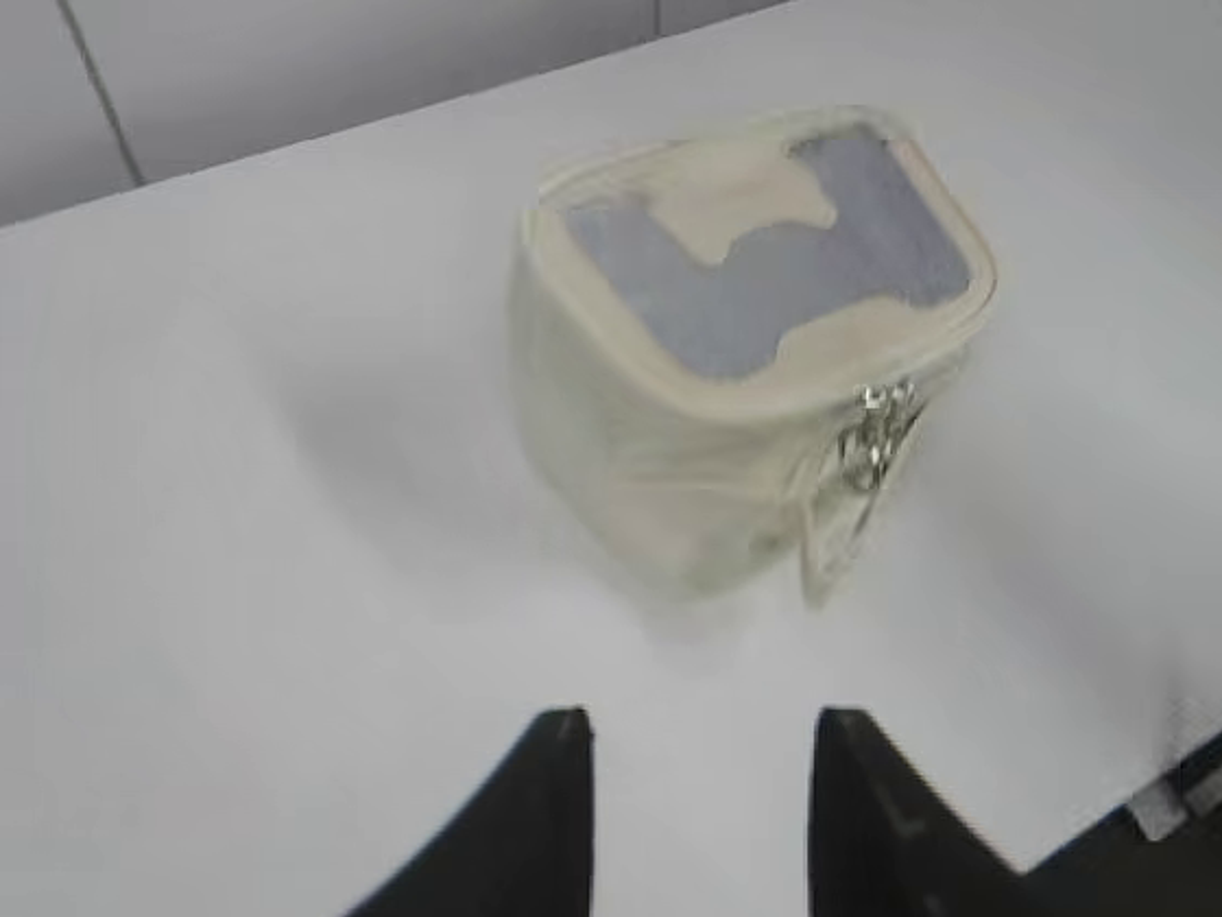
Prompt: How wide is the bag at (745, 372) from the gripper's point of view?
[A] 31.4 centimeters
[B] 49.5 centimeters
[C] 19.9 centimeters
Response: C

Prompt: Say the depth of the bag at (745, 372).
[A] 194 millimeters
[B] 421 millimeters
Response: B

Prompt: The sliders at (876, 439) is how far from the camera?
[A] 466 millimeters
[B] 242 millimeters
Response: A

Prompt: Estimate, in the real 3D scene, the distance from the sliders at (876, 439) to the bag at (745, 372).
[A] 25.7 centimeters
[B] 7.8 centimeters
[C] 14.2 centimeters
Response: B

